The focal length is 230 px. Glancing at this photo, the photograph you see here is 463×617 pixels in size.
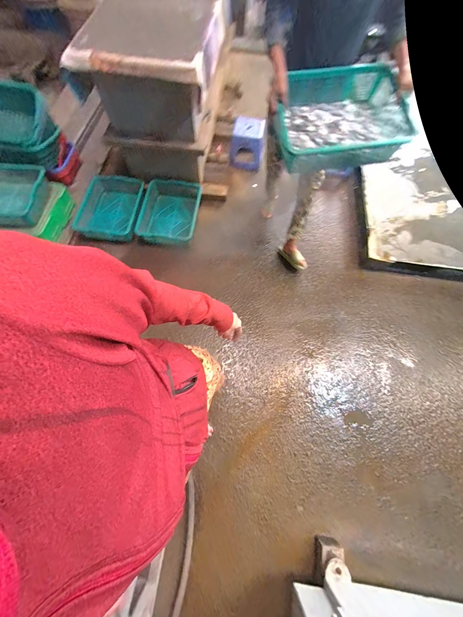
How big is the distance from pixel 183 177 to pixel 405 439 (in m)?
2.10

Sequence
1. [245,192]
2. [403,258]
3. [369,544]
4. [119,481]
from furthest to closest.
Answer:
[245,192] > [403,258] > [369,544] > [119,481]

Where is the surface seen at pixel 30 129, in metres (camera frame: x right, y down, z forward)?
(-1.274, -1.131, 1.477)

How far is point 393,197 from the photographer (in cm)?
171.7

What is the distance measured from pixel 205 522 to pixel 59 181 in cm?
223.8

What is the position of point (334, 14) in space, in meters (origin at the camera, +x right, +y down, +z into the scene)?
(0.366, -1.042, 0.828)

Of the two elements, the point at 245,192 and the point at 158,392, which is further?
the point at 245,192

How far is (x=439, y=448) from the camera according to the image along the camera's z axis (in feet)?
4.01

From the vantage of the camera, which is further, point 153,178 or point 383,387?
point 153,178

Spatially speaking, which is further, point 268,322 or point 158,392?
point 268,322

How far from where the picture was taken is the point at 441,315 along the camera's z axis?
1468 mm

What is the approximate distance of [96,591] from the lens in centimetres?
17.1

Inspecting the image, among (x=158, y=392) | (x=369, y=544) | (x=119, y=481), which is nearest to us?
(x=119, y=481)

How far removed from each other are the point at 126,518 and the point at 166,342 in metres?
0.32

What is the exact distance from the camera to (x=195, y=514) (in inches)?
43.70

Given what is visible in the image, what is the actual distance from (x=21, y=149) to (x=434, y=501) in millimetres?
3059

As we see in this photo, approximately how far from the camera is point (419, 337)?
56.28 inches

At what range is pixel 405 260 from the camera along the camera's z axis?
1458mm

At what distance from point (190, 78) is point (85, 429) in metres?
1.53

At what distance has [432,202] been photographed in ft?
5.50

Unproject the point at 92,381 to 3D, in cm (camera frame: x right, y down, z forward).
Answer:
(-7.3, 3.8, 12.3)

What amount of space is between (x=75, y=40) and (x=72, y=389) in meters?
1.86

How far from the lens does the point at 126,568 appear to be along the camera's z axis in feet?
0.61
